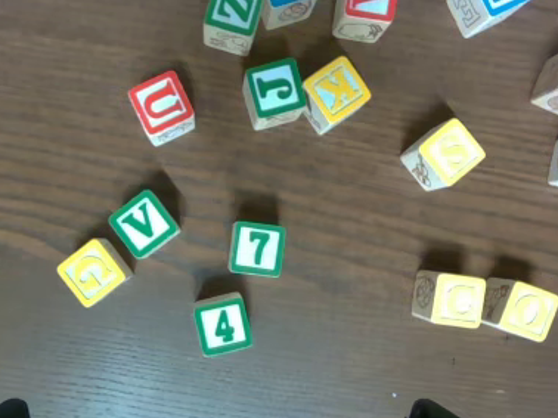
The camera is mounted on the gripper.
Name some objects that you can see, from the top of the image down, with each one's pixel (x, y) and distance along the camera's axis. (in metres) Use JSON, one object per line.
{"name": "yellow letter block", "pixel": [335, 92], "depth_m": 0.279}
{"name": "green letter block", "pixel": [273, 95], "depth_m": 0.278}
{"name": "yellow letter block", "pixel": [440, 158], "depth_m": 0.280}
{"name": "green letter block", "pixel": [143, 225], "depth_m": 0.279}
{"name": "yellow letter block", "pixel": [95, 271], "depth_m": 0.280}
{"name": "yellow letter block", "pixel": [442, 299], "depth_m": 0.283}

